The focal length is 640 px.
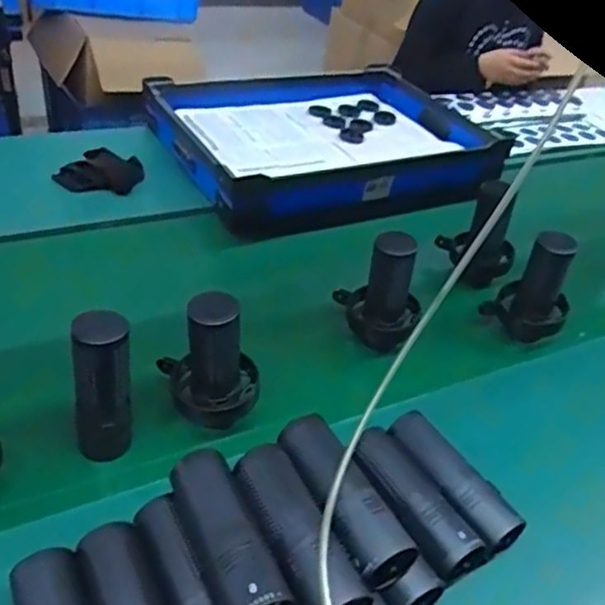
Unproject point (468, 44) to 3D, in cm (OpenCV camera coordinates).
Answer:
(45.7, -71.1, 175.6)

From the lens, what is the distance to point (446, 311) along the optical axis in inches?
39.02

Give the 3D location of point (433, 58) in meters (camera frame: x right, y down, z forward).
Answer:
(0.353, -0.658, 1.725)

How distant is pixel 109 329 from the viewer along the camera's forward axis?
0.609 m

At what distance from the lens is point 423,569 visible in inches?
22.57

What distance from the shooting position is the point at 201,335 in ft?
2.188

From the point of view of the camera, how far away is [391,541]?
534 millimetres

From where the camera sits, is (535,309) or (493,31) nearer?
(535,309)

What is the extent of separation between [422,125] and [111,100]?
142.4 centimetres

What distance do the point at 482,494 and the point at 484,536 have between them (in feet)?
0.133

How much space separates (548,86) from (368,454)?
1464 mm

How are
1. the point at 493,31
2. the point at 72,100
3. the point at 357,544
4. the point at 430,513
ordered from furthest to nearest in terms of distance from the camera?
the point at 72,100 → the point at 493,31 → the point at 430,513 → the point at 357,544

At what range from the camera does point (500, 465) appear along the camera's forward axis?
712mm

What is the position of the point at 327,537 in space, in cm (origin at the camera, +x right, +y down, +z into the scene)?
(2.0, 19.0, 51.5)

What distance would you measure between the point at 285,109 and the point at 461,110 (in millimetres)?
454

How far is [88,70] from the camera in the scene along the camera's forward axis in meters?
2.337

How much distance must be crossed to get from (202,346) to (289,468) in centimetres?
16.7

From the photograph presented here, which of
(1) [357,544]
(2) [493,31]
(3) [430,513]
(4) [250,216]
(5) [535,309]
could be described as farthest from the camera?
(2) [493,31]

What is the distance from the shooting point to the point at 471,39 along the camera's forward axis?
1750 mm

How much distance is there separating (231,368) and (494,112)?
1.211 metres

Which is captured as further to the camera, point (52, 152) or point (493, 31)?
point (493, 31)

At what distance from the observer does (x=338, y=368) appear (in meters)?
0.911

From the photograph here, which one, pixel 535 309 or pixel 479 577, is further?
pixel 535 309
